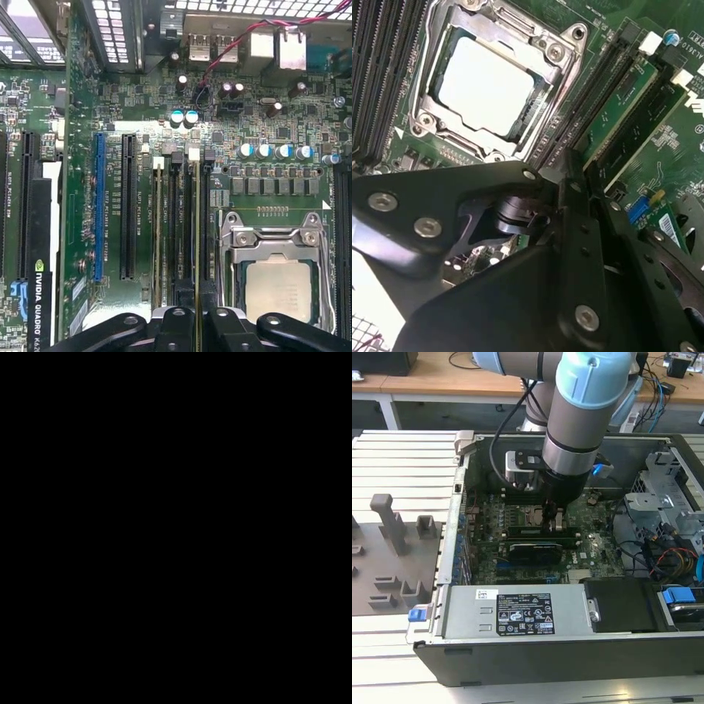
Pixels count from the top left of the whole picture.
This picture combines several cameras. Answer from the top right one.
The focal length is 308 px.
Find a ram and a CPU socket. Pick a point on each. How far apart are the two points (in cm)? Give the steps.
Ram: at (621, 116), depth: about 14.4 cm
CPU socket: at (493, 85), depth: about 16.0 cm
Difference in the image plane: about 6.6 cm
Depth difference = 16.0 - 14.4 = 1.6 cm
Total distance = sqrt(difference in the image plane^2 + depth difference^2) = sqrt(6.6^2 + 1.6^2) = 6.8 cm
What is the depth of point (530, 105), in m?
0.166
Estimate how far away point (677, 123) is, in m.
0.167
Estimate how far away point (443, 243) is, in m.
0.072
